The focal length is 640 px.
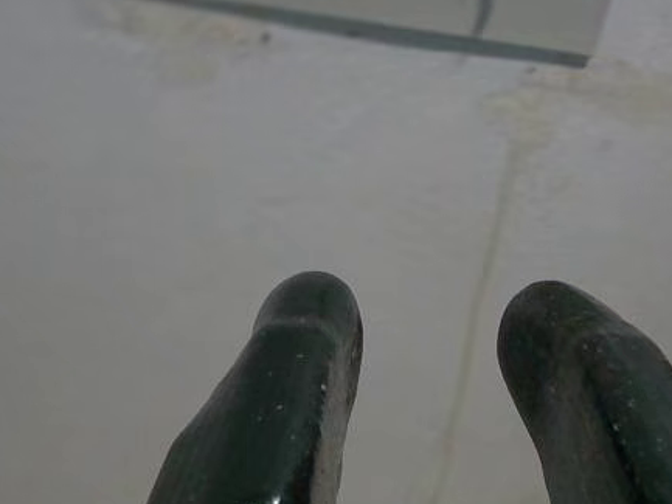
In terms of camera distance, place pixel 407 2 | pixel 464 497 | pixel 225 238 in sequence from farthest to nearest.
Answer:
pixel 464 497 → pixel 225 238 → pixel 407 2

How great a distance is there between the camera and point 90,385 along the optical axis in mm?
528

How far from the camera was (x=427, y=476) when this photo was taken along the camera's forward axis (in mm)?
598

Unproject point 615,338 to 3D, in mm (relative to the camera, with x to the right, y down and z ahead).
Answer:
(34, 11, 74)

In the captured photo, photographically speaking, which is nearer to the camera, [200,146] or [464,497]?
[200,146]

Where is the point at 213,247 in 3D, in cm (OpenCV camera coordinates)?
(-8.6, -0.3, 45.9)

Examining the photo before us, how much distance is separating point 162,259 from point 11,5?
0.597 ft

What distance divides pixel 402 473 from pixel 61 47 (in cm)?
45.2

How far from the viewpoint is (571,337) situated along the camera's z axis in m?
0.078

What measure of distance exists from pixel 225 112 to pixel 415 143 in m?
0.123

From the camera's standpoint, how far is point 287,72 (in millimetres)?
391

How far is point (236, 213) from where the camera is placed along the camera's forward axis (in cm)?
44.4

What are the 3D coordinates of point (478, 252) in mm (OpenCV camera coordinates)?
(107, 0, 464)

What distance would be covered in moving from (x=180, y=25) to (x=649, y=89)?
298 mm

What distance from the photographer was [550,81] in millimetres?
394

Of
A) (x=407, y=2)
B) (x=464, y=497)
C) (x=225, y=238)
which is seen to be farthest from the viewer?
(x=464, y=497)

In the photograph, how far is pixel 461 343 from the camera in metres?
0.511

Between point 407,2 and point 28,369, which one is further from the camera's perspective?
point 28,369

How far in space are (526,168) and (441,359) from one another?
179 millimetres

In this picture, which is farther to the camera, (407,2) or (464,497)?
(464,497)

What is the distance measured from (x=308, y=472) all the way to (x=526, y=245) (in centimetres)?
42.7

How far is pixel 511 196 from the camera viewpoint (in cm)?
43.9

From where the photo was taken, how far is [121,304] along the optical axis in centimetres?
48.4
